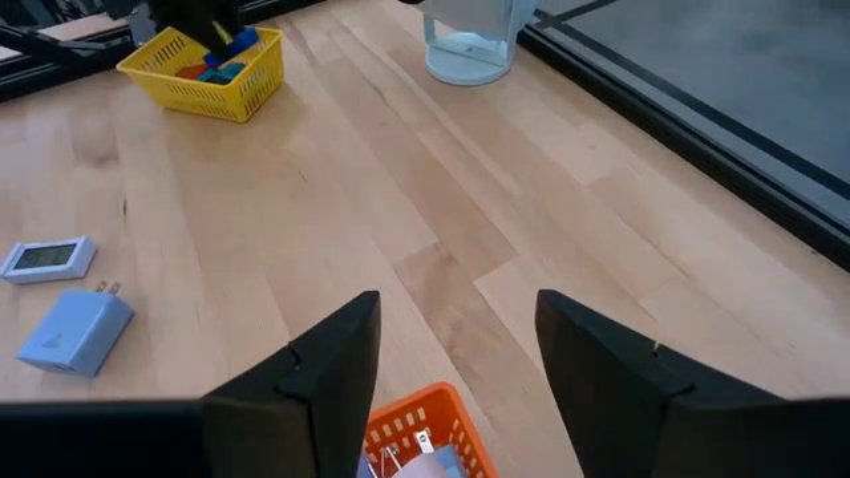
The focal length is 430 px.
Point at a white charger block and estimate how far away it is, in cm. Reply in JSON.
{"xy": [69, 344], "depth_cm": 29.9}
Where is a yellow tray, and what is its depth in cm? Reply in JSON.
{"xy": [229, 101], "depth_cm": 45.8}
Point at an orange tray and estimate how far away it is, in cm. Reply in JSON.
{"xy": [432, 412], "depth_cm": 23.9}
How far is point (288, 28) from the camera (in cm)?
61.6
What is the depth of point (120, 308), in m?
0.33
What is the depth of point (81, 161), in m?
0.47
